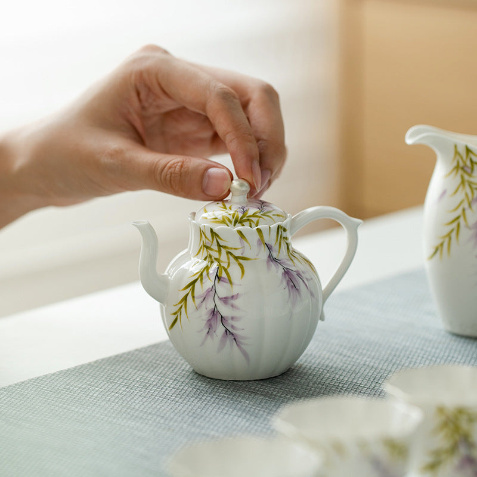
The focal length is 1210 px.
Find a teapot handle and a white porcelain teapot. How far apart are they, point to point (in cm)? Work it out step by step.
Teapot handle: pixel (344, 223), depth ≈ 62.8 cm
White porcelain teapot: pixel (242, 287), depth ≈ 58.2 cm
Offset across the image ≈ 6.2 cm
Depth offset = 62.8 − 58.2 = 4.6 cm
Distance = √(offset across the image² + depth offset²) = √(6.2² + 4.6²) = 7.7 cm
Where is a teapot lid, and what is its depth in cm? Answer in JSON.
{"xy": [240, 210], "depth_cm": 59.8}
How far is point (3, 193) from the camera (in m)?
0.824
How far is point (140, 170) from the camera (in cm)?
69.5
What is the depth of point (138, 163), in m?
0.696
